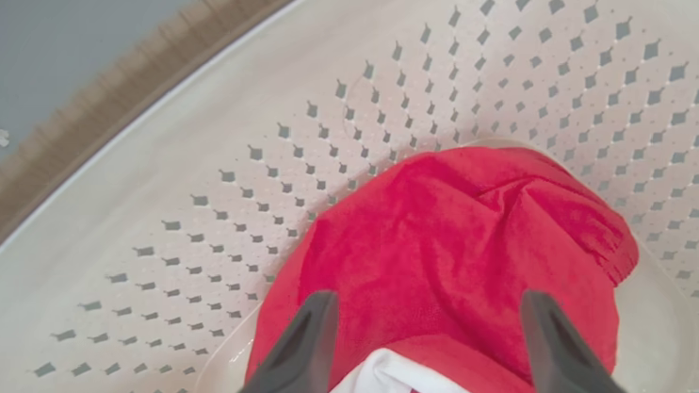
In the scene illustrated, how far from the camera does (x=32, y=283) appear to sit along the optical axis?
0.481 ft

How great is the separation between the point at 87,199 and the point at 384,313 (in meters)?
0.105

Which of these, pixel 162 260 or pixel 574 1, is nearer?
pixel 574 1

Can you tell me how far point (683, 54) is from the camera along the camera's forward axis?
115 mm

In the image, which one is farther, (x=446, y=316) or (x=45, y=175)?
(x=446, y=316)

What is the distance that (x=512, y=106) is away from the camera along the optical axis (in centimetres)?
17.9

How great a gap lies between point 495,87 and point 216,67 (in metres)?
0.100

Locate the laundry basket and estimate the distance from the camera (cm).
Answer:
(498,54), 16.1 cm

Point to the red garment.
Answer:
(459,233)

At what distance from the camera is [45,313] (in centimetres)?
15.7

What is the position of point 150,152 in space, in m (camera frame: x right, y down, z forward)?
(-0.054, -0.012, 0.142)

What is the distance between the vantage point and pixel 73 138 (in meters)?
0.124

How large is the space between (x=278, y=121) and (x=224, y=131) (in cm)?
1.9

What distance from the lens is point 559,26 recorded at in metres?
0.139

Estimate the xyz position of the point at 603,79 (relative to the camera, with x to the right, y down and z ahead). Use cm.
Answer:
(8.1, -3.9, 14.1)

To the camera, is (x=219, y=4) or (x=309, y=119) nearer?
(x=219, y=4)

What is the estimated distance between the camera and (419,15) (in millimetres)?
151

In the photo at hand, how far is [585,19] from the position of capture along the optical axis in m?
0.131

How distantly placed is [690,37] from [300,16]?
0.105 m
